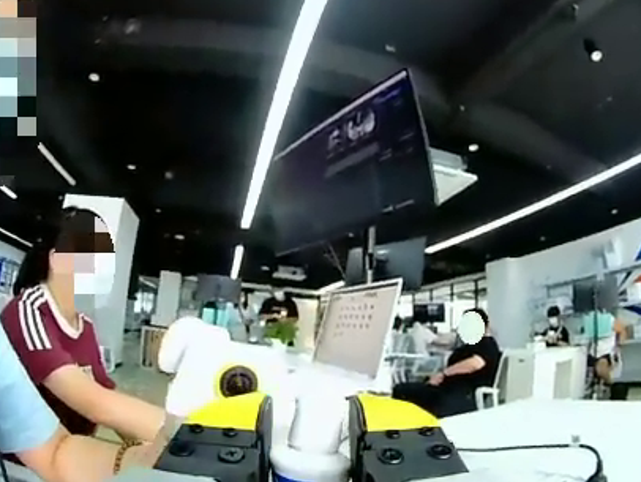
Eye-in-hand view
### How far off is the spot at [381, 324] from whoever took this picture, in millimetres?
Roughly 712 mm.

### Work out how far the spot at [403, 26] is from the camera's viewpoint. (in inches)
Roughly 82.8 in.

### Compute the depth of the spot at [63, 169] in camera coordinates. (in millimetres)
Roughly 3625 mm.

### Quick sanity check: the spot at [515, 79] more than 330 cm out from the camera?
No.

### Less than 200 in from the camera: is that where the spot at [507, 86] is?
Yes.

